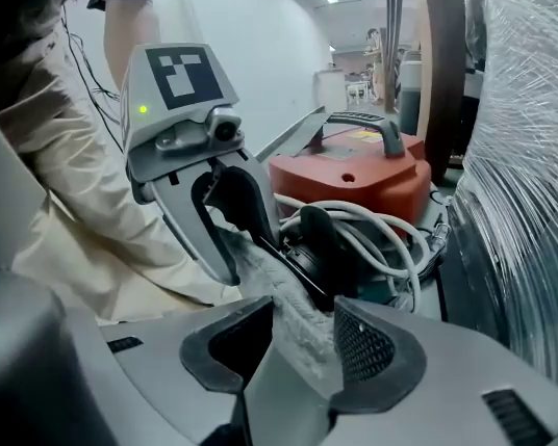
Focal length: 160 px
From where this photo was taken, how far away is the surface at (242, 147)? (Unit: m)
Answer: 0.148 m.
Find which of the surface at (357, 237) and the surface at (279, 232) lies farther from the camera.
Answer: The surface at (279, 232).
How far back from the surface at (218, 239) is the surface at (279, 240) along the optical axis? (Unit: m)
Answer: 0.027 m.
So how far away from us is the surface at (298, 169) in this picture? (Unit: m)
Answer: 0.160 m.
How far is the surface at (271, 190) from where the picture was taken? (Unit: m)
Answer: 0.159 m.
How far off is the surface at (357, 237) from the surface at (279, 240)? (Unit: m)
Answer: 0.070 m.
